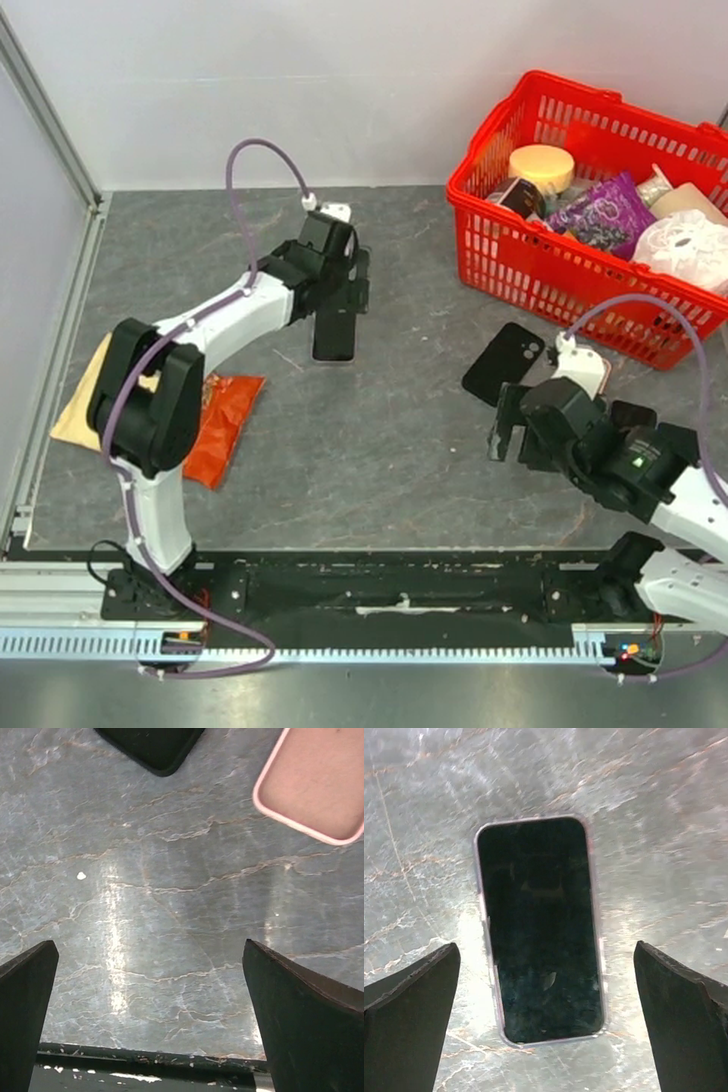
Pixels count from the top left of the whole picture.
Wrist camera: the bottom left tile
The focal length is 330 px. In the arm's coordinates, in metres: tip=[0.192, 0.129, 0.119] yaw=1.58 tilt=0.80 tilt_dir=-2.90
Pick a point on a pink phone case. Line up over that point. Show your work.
Pink phone case: at (337, 780)
Going straight down, the gripper lands at: (182, 917)
Offset right in the image ~ 0.105 m
Offset up in the image ~ 0.094 m
Image right, in the arm's axes = (cos(yaw), sin(yaw)) = (cos(1.58), sin(1.58)) = (-0.009, 1.000)
Image up, in the arm's axes = (-sin(yaw), cos(yaw)) = (-1.000, -0.009)
Move = offset right * image right + offset up * image up = 0.105 * (-0.009, 1.000) + 0.094 * (-1.000, -0.009) = (-0.095, 0.104) m
New position = tip + move = (0.192, 0.129) + (-0.095, 0.104) = (0.097, 0.233) m
Length of the move = sqrt((-0.095)**2 + 0.104**2) = 0.141 m
Lined up to begin with (within 0.02 m)? 0.141 >= 0.02, so no
